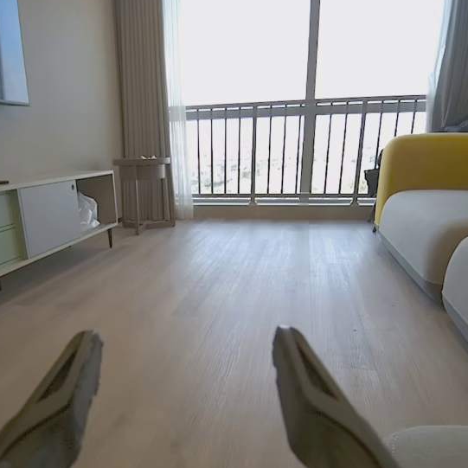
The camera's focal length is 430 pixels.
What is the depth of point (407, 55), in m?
2.83
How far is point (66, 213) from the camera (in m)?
2.08
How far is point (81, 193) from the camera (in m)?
2.49
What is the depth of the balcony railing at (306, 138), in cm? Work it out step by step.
Real size ≈ 71.4 cm
Edges: (305, 101), (310, 200)
Size in pixels = √((310 - 305)² + (200 - 101)²) = 99 px
Distance = focal length · real size / size in pixels = 430 · 71.4 / 99 = 310.1 cm
